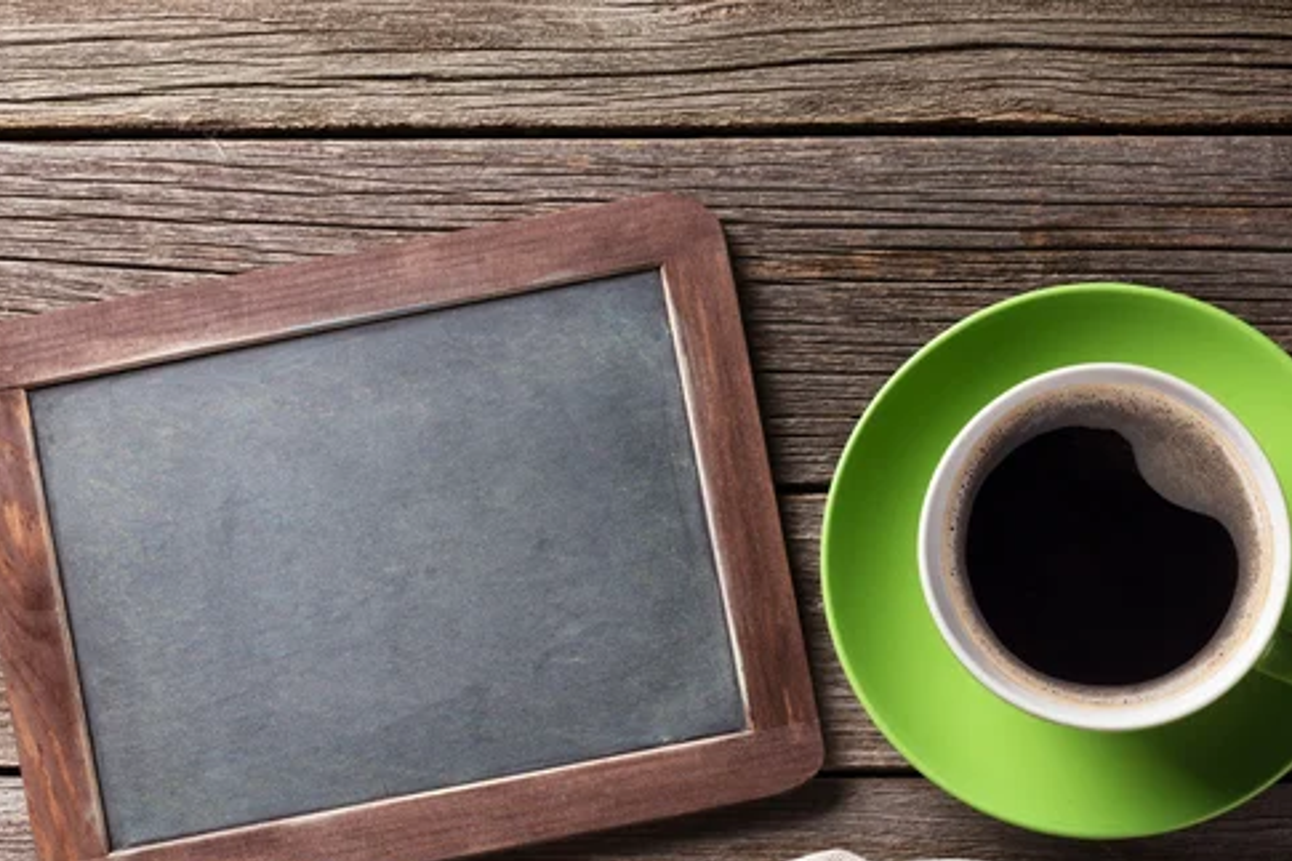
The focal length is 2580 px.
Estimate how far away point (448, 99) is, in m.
0.75
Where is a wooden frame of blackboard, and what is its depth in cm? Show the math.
Pixel: (432, 811)
Edges: (1, 643), (768, 475)
Apparent size = √((768 − 1)² + (643 − 475)²) = 785 px
Physical size ≈ 22.3 cm
Depth = focal length × physical size / apparent size = 2580 × 22.3 / 785 = 73.3 cm
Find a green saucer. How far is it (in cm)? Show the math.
Pixel: (1032, 745)
Edges: (968, 803), (1224, 313)
Apparent size = √((1224 − 968)² + (803 − 313)²) = 553 px
Physical size ≈ 14.7 cm
Depth = focal length × physical size / apparent size = 2580 × 14.7 / 553 = 68.6 cm
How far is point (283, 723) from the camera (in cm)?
73.5
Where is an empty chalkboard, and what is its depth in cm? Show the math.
Pixel: (387, 558)
Edges: (3, 638), (763, 478)
Apparent size = √((763 − 3)² + (638 − 478)²) = 777 px
Physical size ≈ 22.1 cm
Depth = focal length × physical size / apparent size = 2580 × 22.1 / 777 = 73.4 cm
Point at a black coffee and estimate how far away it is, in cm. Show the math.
Pixel: (1093, 563)
Edges: (984, 483), (1205, 643)
Apparent size = √((1205 − 984)² + (643 − 483)²) = 273 px
Physical size ≈ 7.0 cm
Depth = focal length × physical size / apparent size = 2580 × 7.0 / 273 = 66.2 cm
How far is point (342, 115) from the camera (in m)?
0.75
